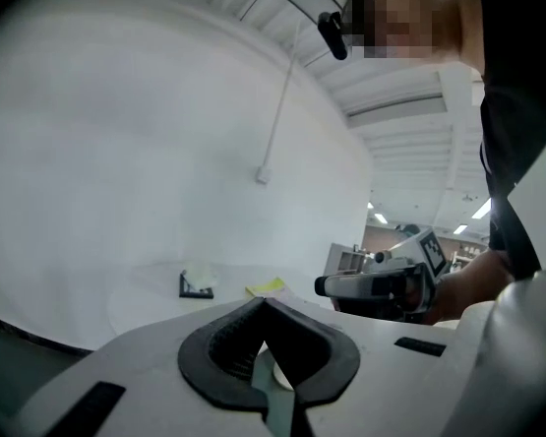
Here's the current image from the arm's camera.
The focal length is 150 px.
What depth does the camera see point (333, 200) at? Use a full sentence. -> The estimated depth of point (333, 200) from the camera is 58.2 inches.
Give me the depth of point (331, 216). Tell me briefly. -> The picture puts point (331, 216) at a depth of 58.4 inches.
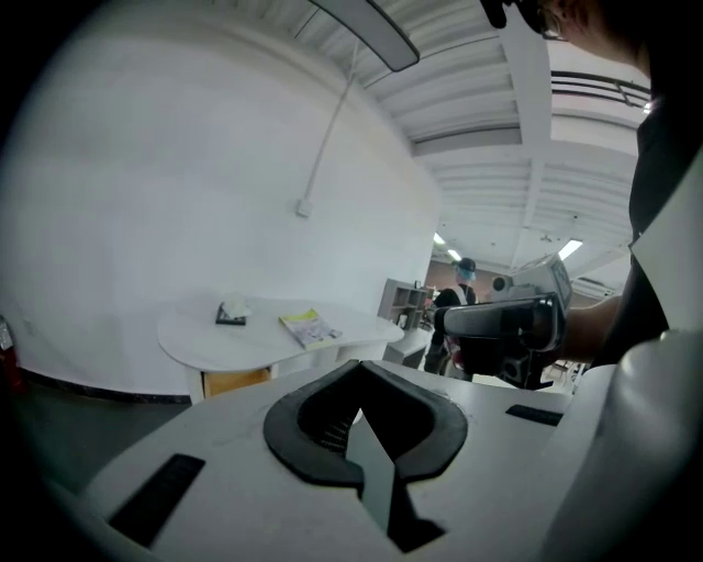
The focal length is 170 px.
What depth does the camera see point (316, 332) at? Use a full sentence. -> The estimated depth of point (316, 332) from the camera is 26.7 inches.
Give me the depth of point (380, 257). Tell me briefly. -> The picture puts point (380, 257) at a depth of 62.1 inches.
